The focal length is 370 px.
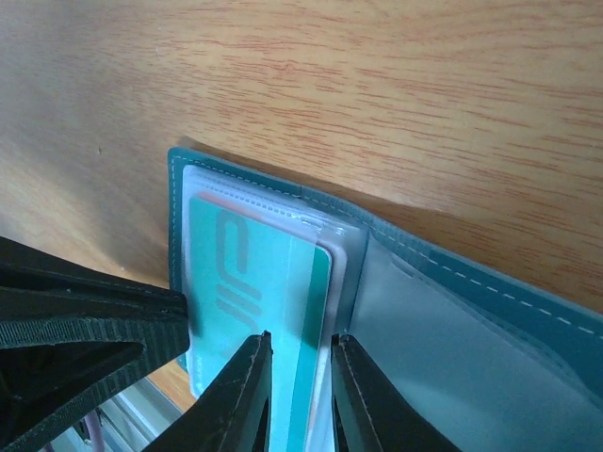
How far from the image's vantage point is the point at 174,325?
0.127 m

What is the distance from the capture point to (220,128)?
0.399 ft

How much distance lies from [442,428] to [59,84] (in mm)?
220

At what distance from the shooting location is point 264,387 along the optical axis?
3.42 inches

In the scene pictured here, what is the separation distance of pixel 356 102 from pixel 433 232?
36 mm

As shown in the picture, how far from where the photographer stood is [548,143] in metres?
0.068

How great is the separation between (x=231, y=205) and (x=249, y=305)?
31 millimetres

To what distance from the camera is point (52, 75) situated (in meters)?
0.189

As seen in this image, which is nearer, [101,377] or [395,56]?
[395,56]

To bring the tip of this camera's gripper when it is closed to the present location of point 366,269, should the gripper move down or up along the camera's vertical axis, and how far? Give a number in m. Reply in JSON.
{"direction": "up", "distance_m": 0.022}

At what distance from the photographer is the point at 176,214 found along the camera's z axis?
14.2cm

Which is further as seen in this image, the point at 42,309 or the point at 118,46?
the point at 118,46

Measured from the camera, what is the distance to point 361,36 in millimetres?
85

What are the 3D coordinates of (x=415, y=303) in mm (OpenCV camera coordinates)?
(27, 19, 87)

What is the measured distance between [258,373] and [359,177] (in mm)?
52

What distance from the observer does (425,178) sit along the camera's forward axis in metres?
0.084

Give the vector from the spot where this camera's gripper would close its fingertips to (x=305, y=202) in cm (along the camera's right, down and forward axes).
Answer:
(0.1, -3.9, 0.6)

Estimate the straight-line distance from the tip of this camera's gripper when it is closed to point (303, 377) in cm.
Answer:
1.5

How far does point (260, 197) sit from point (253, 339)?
0.039 meters

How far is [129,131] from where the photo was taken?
15.7 centimetres

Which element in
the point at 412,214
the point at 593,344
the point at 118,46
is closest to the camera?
the point at 593,344

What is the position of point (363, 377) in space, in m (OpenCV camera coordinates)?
(0.012, 0.029, 0.070)

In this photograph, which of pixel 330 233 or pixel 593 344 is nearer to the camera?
pixel 593 344

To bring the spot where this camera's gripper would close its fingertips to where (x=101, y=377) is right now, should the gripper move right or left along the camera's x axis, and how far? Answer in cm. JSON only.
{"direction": "left", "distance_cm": 6.6}

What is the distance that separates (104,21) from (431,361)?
0.170m

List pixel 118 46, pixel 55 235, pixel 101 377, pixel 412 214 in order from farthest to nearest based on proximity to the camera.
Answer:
pixel 55 235, pixel 118 46, pixel 101 377, pixel 412 214

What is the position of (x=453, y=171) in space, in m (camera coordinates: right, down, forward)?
(0.034, -0.011, 0.080)
